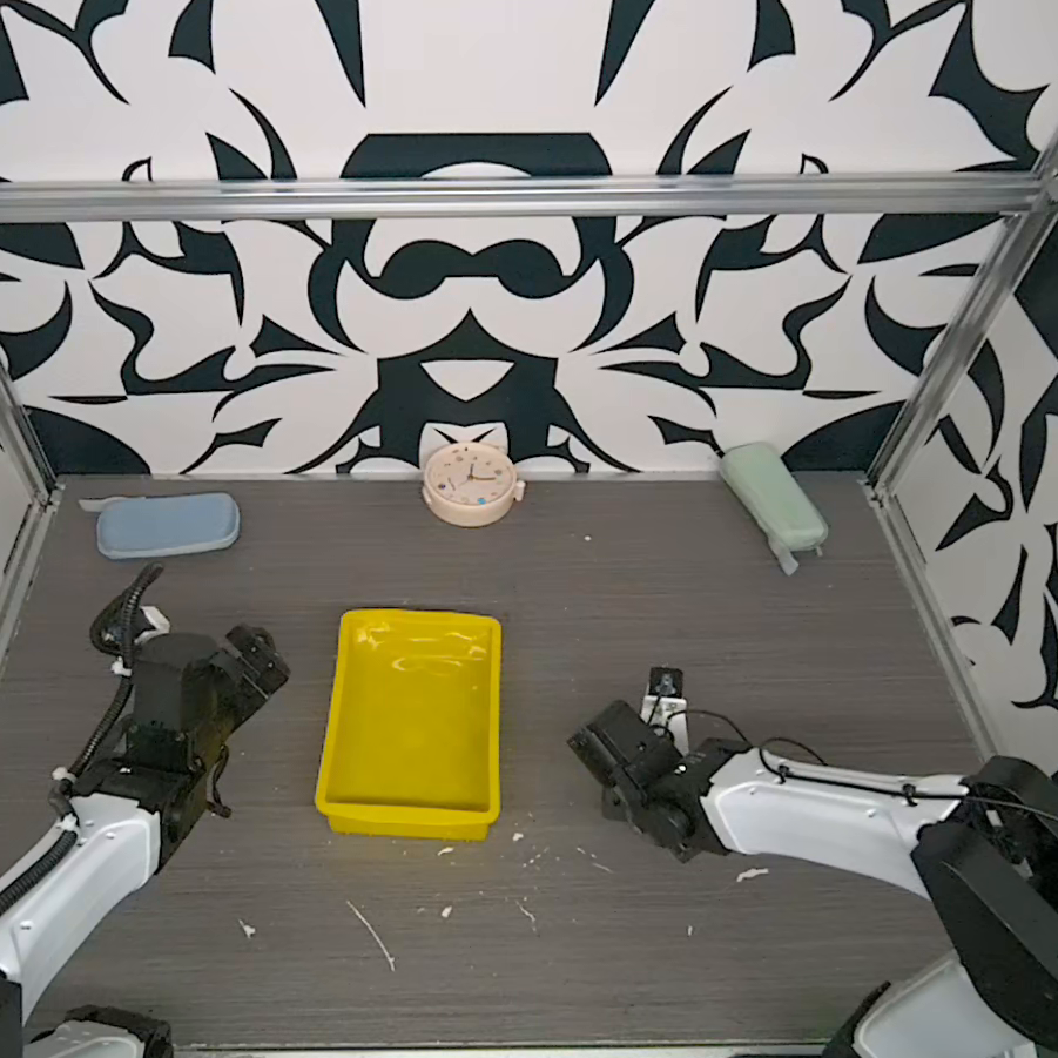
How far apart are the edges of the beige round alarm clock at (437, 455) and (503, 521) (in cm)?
13.0
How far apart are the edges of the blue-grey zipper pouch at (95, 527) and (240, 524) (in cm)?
19.0
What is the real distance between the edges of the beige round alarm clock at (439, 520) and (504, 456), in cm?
13.5
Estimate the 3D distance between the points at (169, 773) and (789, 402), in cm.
93.9
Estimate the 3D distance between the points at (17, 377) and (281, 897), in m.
0.744
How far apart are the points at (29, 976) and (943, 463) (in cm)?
116.7
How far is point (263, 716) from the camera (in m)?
0.802
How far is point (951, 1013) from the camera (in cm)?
55.0
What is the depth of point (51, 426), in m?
1.208
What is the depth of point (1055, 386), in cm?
95.5
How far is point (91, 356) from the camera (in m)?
1.124
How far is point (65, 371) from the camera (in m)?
1.140
